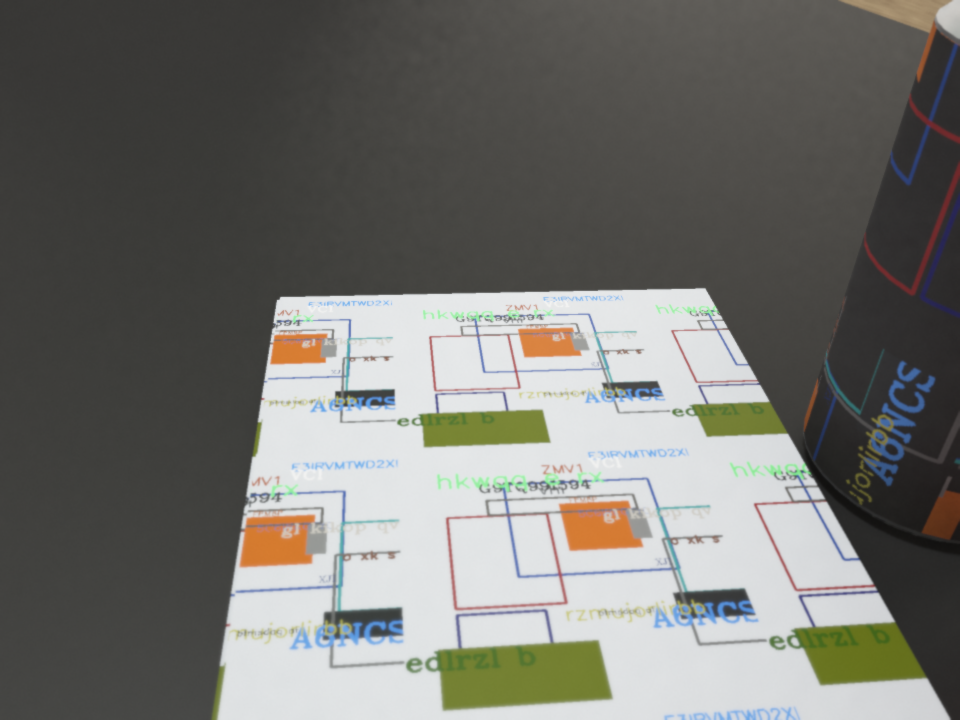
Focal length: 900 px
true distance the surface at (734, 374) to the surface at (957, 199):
0.08 m.
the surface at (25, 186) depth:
0.37 m.
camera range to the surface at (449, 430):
0.23 m.
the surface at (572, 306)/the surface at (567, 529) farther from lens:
The surface at (572, 306).
